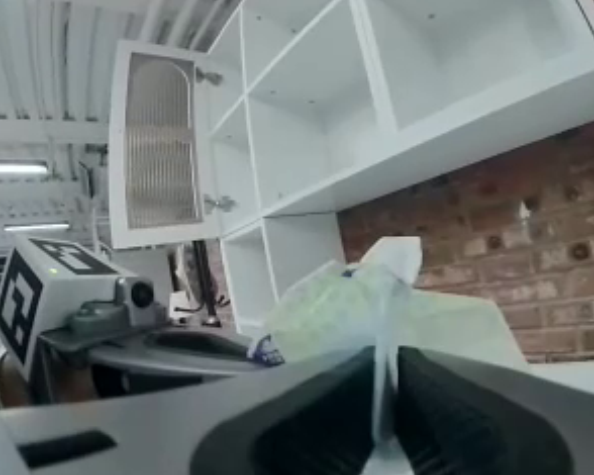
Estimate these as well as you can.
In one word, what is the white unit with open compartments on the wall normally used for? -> Storage
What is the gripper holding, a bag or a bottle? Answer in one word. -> Bag
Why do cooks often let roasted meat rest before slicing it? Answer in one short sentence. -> Resting helps the meat keep more of its juices when it is cut.
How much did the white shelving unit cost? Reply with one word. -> Unknown
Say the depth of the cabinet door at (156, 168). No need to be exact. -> It's roughly 91 centimeters from the lens.
